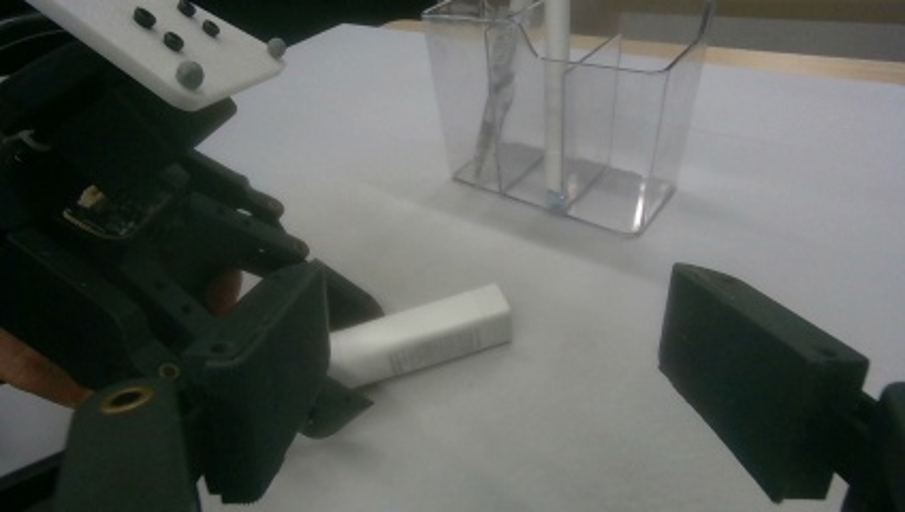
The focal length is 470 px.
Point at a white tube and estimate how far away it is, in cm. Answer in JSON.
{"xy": [457, 325], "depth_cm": 18.7}
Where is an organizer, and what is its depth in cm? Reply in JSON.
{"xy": [566, 77], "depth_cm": 20.7}
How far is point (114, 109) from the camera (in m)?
0.110
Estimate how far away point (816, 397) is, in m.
0.064
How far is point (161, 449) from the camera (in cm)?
5.0
